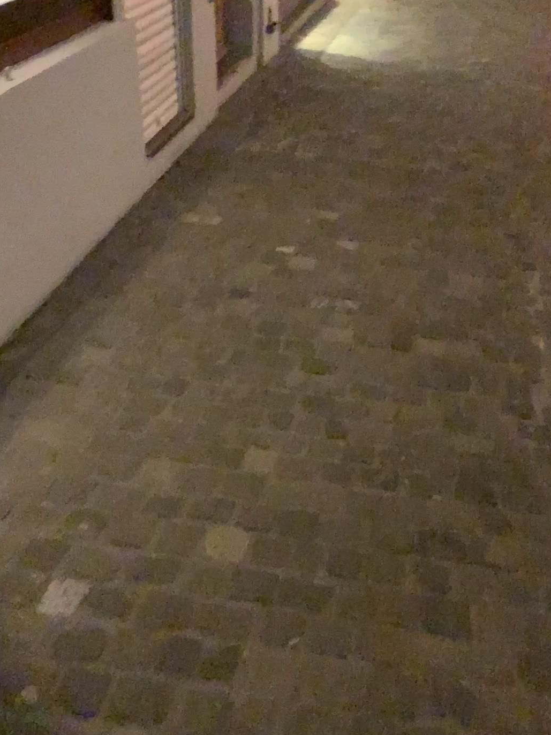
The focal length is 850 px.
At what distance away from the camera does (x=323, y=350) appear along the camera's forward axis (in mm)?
2560

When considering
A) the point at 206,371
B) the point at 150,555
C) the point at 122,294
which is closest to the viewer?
the point at 150,555

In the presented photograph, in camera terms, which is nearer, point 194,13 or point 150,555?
point 150,555

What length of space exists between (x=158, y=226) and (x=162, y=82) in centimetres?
82

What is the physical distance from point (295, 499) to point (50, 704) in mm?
718

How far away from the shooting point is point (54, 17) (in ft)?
9.49

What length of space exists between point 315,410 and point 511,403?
1.87 ft

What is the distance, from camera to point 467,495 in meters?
2.00

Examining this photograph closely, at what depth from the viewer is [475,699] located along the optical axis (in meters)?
1.48

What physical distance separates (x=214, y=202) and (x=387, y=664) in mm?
2460

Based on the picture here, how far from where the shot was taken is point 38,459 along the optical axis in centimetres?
203

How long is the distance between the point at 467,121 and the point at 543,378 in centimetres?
293

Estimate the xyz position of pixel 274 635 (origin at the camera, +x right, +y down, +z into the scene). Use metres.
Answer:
(0.00, 0.51, 1.58)

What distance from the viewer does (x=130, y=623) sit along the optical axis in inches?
62.8

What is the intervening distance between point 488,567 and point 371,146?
123 inches

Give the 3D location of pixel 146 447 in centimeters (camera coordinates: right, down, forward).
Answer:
(-32, 20, 209)

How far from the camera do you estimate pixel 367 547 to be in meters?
1.81

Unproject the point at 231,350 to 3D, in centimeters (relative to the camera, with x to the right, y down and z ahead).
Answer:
(-13, -5, 253)

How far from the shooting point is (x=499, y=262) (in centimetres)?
323

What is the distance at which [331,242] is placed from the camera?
329 centimetres

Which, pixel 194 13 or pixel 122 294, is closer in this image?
pixel 122 294

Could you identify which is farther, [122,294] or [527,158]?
[527,158]

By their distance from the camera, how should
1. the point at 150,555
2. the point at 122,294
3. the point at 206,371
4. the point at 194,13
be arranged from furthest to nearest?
the point at 194,13 → the point at 122,294 → the point at 206,371 → the point at 150,555
